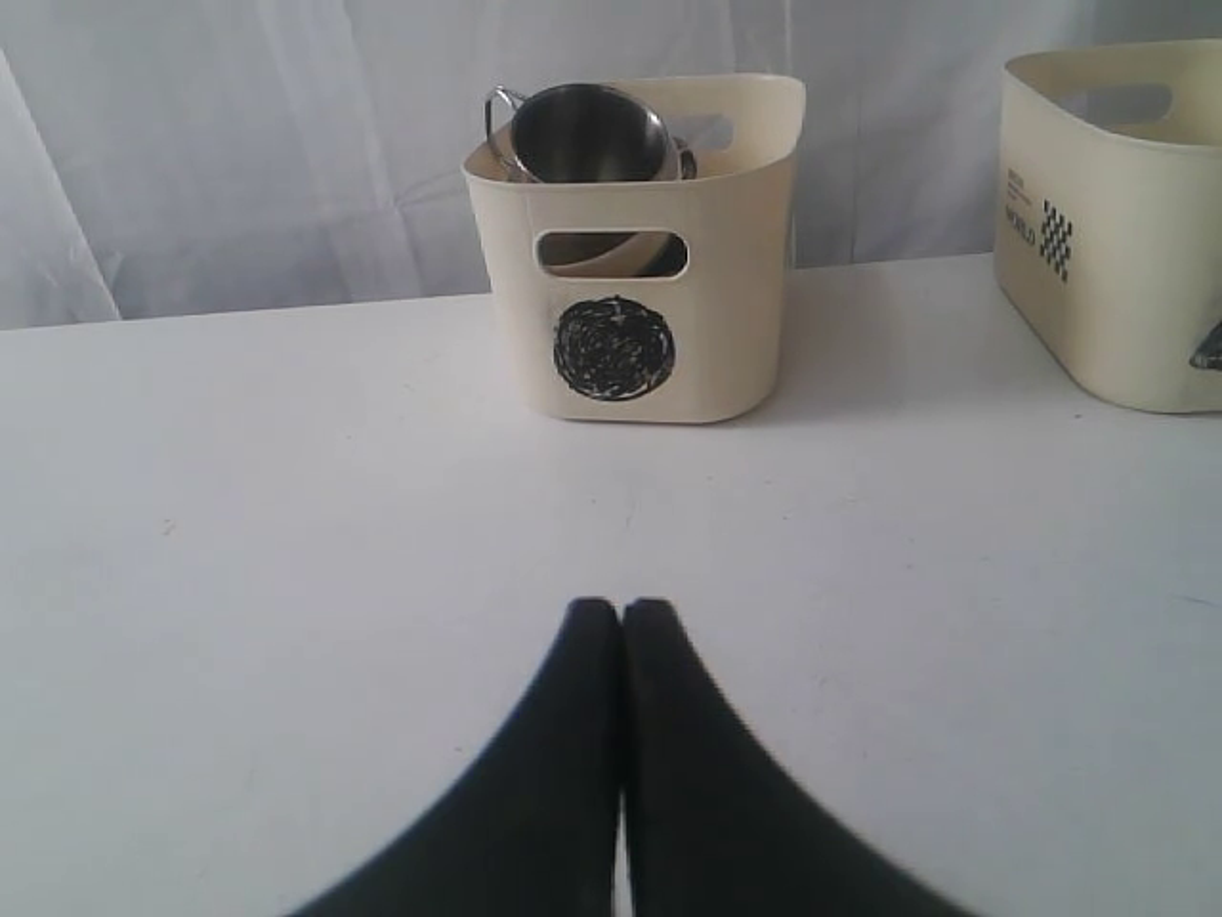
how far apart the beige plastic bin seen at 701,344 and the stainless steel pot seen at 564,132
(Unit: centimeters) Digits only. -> 13.8
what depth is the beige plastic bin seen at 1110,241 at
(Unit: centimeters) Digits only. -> 46.7
